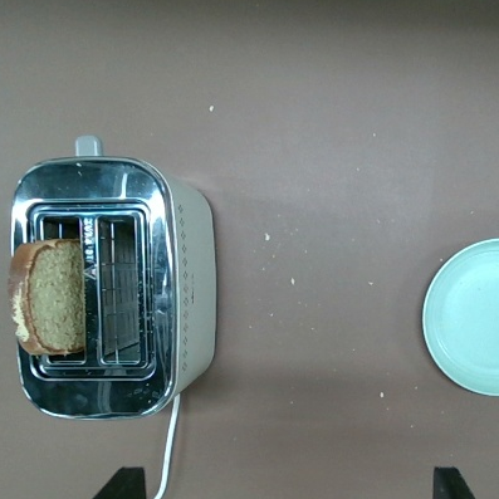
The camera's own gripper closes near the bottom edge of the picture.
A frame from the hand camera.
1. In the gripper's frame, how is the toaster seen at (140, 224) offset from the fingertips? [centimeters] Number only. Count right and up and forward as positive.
(-15.7, 10.0, 29.2)
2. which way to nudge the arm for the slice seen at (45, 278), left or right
left
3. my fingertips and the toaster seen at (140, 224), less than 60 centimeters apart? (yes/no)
yes
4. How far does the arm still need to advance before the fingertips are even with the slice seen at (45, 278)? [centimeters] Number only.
26.5
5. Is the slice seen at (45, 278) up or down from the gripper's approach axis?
up
